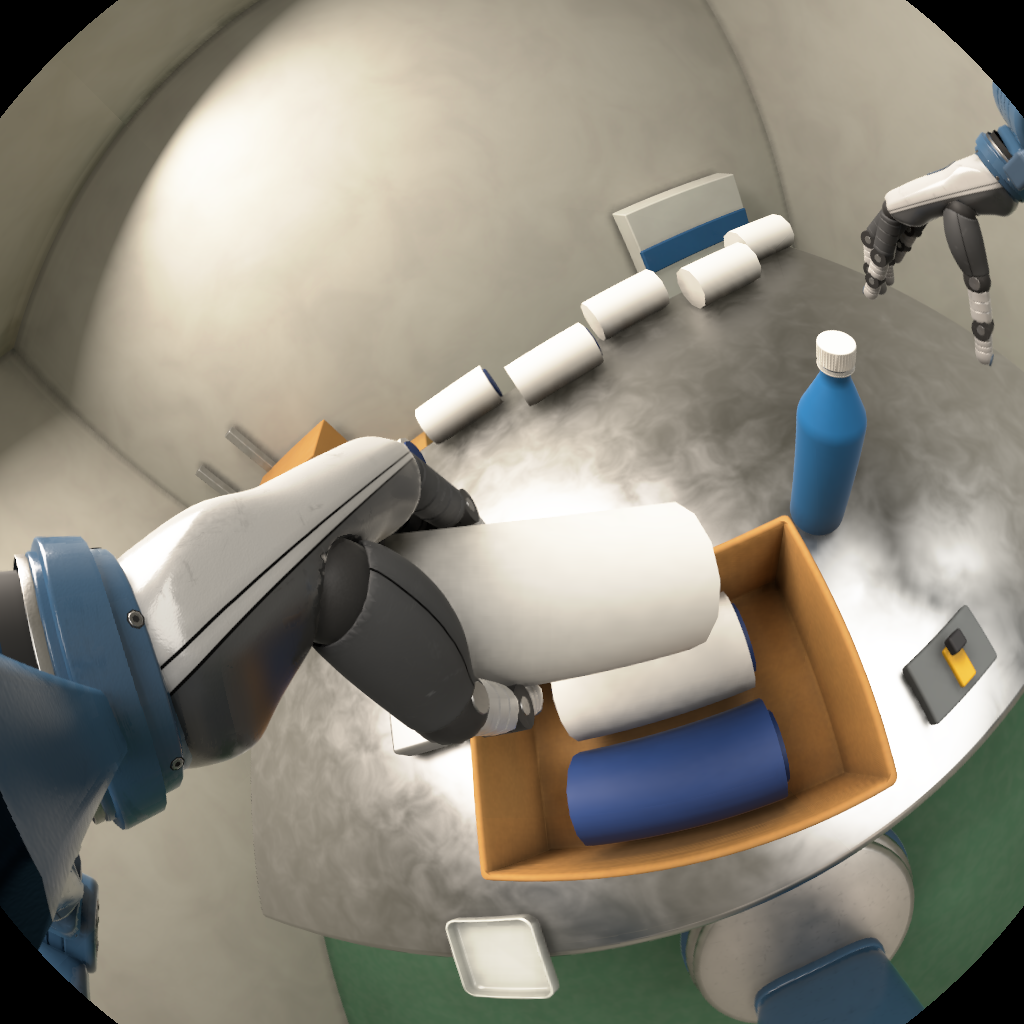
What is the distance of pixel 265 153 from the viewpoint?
0.80 metres

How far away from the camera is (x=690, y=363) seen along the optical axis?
56.4cm

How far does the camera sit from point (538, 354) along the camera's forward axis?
0.64m

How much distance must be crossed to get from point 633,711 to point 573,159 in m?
1.80

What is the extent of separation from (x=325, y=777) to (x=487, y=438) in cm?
66.0

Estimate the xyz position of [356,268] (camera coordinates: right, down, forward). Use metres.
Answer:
(-0.619, -0.970, 1.256)

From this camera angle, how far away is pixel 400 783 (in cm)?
40.6

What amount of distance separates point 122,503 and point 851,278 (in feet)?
9.37

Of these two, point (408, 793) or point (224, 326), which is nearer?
point (408, 793)

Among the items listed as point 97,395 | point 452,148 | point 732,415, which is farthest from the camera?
point 97,395

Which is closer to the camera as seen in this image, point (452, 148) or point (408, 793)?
point (408, 793)

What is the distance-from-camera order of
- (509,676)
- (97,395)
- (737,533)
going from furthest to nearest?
(97,395) → (737,533) → (509,676)

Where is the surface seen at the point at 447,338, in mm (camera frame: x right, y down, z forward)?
(-282, -758, 1572)

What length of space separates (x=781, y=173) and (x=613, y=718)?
2.52m

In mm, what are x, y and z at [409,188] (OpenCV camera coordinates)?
(-389, -1229, 1085)

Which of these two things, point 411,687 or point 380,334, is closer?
point 411,687

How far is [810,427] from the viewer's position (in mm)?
240

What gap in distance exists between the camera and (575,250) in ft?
4.61

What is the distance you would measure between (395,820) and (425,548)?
0.44 metres

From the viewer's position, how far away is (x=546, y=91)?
0.87 meters

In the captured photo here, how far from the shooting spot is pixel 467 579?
0.535 ft

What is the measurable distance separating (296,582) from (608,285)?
187.3 cm

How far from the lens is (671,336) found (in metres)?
0.63
